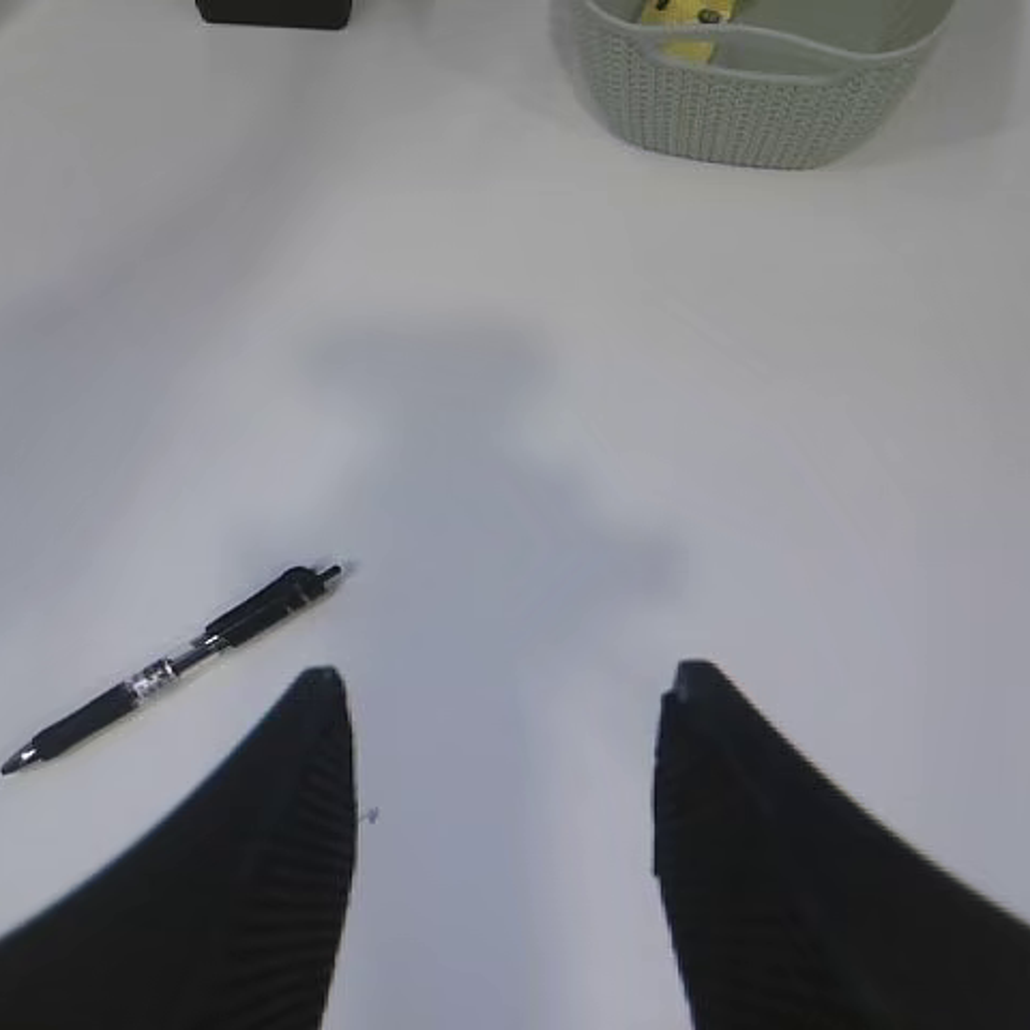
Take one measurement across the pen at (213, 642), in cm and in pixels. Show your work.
True span ~ 14.6 cm
Opposite edges: (12, 773), (332, 565)
Span in the image = sqrt((332 - 12)**2 + (773 - 565)**2) = 382 px
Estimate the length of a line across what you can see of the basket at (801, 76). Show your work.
True span ~ 12.9 cm
Opposite edges: (589, 84), (910, 84)
Span in the image = 910 - 589 = 321 px
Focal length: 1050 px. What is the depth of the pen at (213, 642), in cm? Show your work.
Depth = focal length * true span / span in the image = 1050 * 14.6 / 382 = 40.1 cm
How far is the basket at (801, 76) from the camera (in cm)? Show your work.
Depth = focal length * true span / span in the image = 1050 * 12.9 / 321 = 42.2 cm
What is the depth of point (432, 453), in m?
0.445
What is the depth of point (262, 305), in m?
0.474
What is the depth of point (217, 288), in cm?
47.9
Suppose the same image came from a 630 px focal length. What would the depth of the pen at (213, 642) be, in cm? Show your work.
Depth = focal length * true span / span in the image = 630 * 14.6 / 382 = 24.1 cm
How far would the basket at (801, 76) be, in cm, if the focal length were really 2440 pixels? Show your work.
Depth = focal length * true span / span in the image = 2440 * 12.9 / 321 = 98.1 cm
